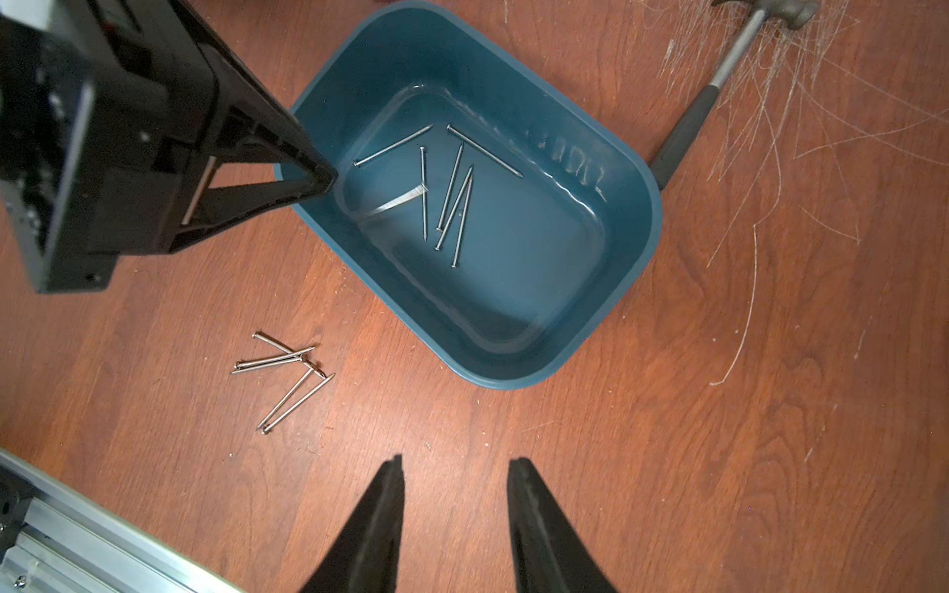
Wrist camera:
In camera terms, does the TCP go up or down to point at the hammer? up
In camera terms, does the TCP go up or down to point at the teal storage box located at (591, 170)? up
Relative to the hand, does the teal storage box fall on the left or right? right
How far does the hammer sit to either side of the jaws? Answer in inches. Roughly is fine. Leave out the unit. Positive means right. 7
